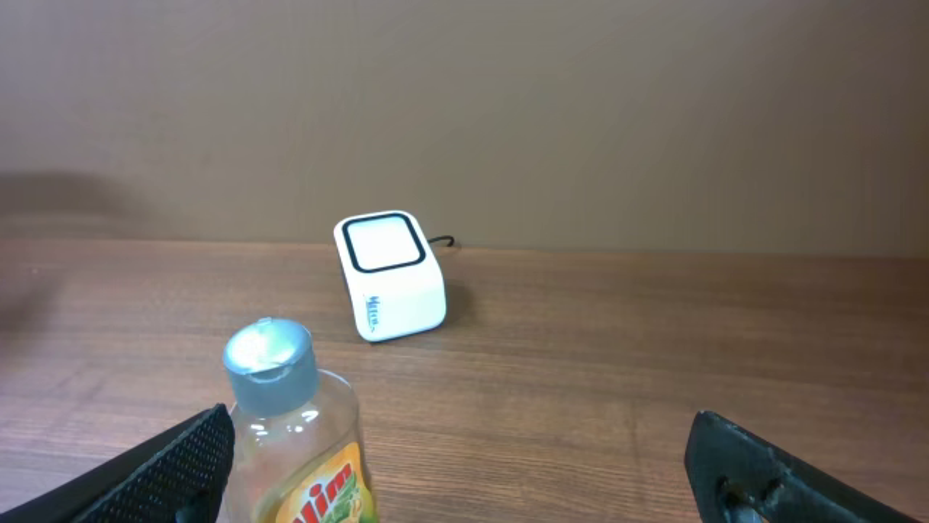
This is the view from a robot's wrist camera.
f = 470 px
Robot, how far up or down in your own frame do you need to shift to line up with the bottle at (298,478)?
Answer: down by 8 cm
Relative to the hand, does the bottle at (298,478) fall on the left or right?
Answer: left
Is the bottle at (298,478) still farther away than 10 cm along the line the tool tip is pointing? Yes or no?
Answer: no
